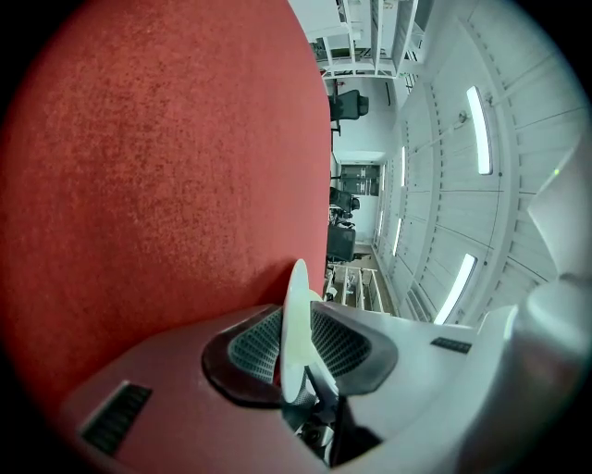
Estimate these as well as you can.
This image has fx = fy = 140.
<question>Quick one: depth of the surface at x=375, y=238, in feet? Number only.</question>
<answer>15.7</answer>
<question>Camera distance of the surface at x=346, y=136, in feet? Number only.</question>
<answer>13.8</answer>
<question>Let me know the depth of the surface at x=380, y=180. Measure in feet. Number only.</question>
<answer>14.4</answer>
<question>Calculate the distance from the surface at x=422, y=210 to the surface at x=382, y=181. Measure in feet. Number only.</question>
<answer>6.9</answer>
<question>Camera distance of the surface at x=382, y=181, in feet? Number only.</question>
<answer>14.4</answer>
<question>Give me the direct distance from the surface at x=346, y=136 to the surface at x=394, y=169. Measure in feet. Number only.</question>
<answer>6.9</answer>
